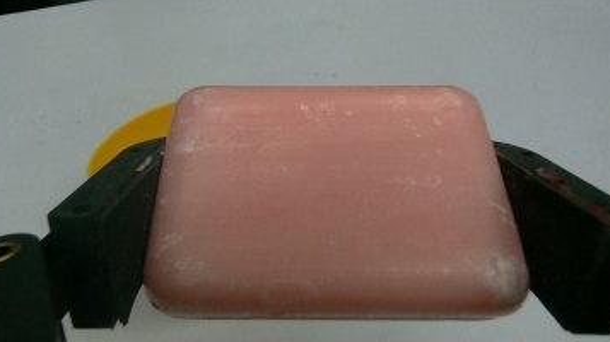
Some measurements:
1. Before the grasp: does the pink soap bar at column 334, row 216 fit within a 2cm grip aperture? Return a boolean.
false
